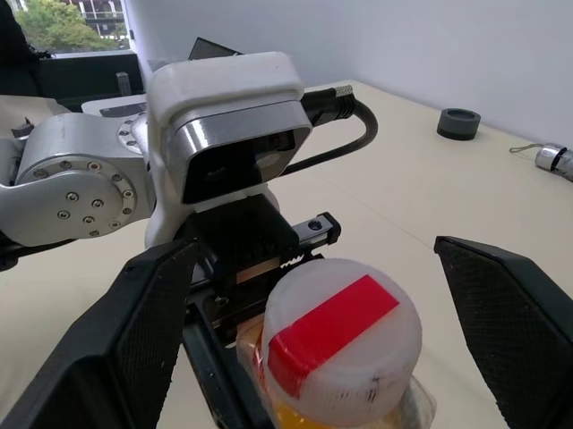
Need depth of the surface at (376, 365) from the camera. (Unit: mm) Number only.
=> 84
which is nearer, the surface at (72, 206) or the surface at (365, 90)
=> surface at (72, 206)
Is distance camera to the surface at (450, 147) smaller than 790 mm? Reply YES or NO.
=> YES
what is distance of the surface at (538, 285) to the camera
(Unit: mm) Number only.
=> 69
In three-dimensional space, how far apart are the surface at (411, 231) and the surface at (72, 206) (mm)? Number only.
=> 318
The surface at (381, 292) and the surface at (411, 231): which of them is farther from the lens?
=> surface at (411, 231)
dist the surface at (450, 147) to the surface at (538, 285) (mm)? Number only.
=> 539
